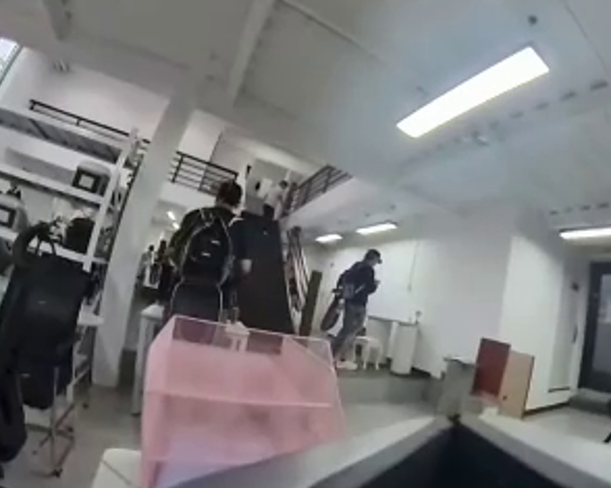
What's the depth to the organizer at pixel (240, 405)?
0.37 m.
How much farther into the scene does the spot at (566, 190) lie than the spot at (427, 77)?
0.51 m.
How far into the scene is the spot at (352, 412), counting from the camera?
3.14 m.
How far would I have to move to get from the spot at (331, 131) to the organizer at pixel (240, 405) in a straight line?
3.42 m.
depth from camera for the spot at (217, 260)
2.19 m.
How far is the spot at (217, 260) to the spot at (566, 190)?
3.53 m.
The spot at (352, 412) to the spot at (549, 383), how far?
2.99 m.
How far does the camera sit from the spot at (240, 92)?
3.26 m.
